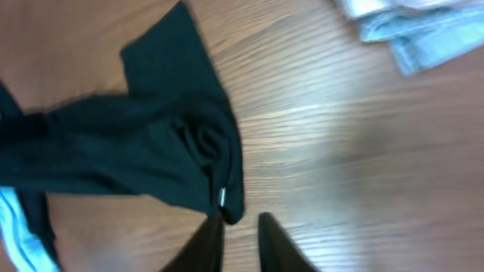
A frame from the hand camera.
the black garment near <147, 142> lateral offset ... 0.160 meters left
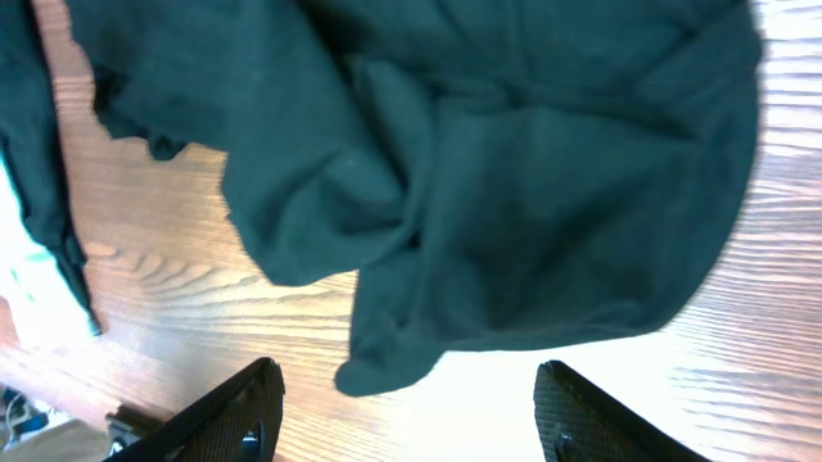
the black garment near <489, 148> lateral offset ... 0.034 meters right
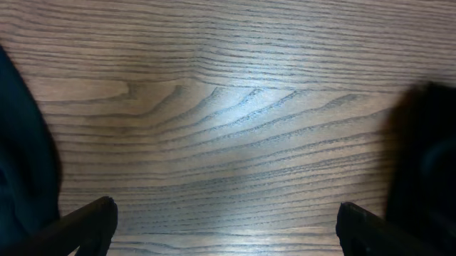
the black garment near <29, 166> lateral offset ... 0.132 meters left
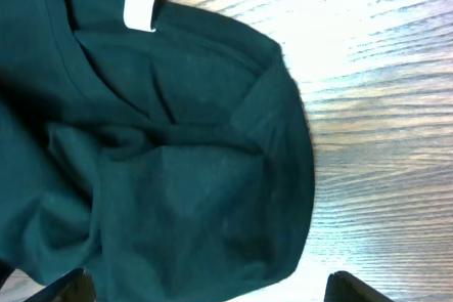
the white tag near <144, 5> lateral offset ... 0.045 meters left
